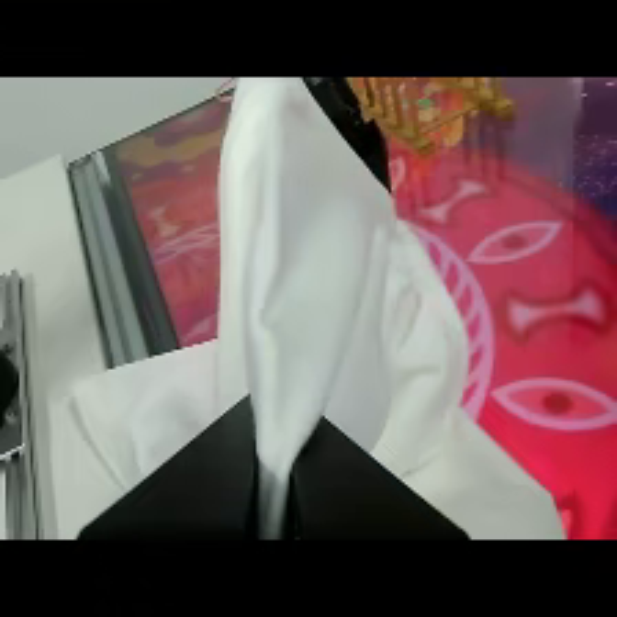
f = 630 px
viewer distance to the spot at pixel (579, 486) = 39 cm
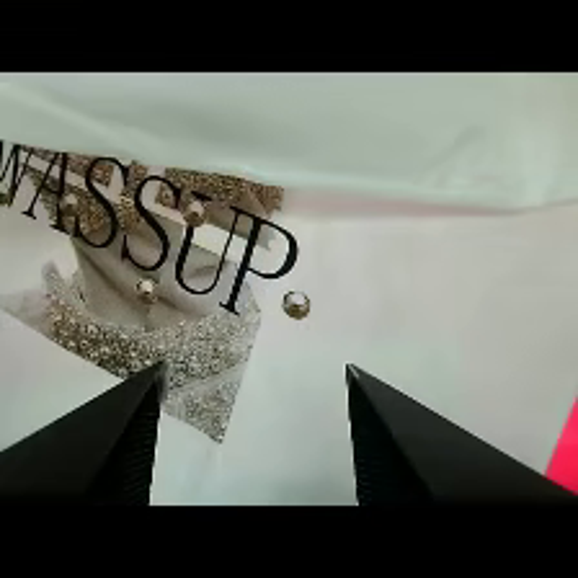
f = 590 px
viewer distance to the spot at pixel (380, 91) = 26 cm
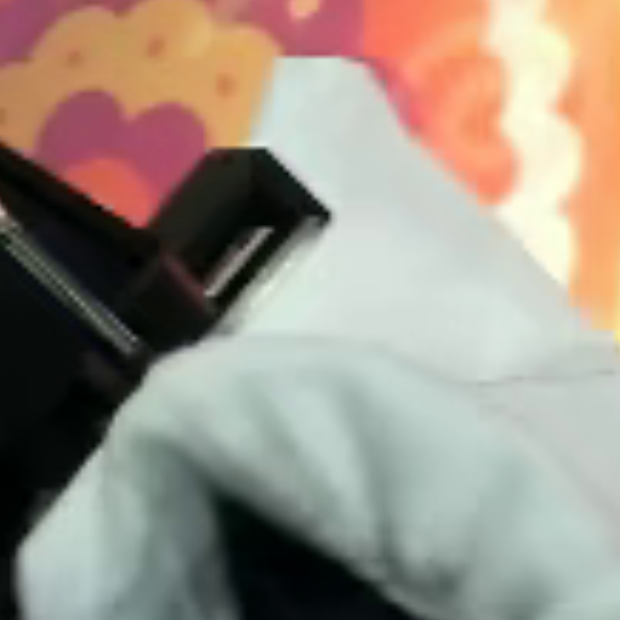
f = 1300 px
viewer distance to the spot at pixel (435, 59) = 49 cm
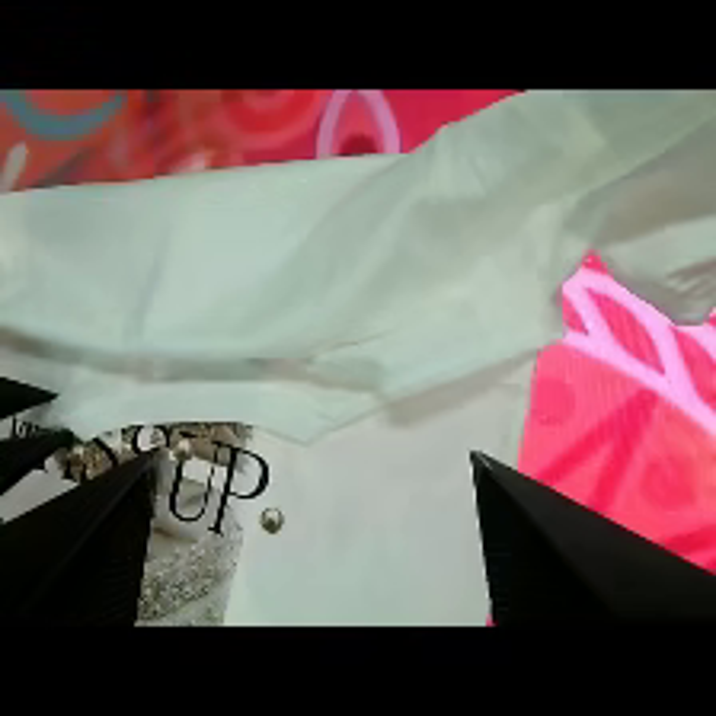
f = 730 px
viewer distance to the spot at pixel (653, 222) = 34 cm
